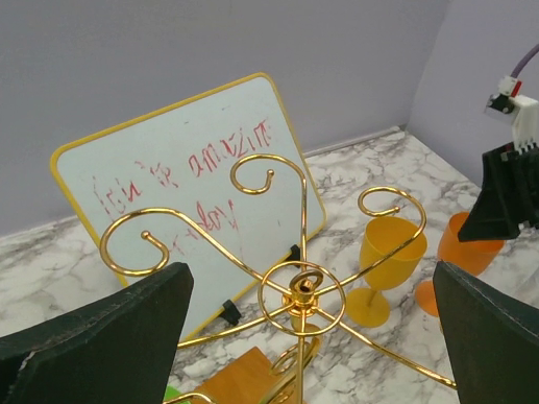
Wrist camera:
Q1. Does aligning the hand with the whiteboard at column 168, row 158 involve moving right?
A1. no

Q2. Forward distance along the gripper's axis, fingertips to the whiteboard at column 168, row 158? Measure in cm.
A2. 31.7 cm

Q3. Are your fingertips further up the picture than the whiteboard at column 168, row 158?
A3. no

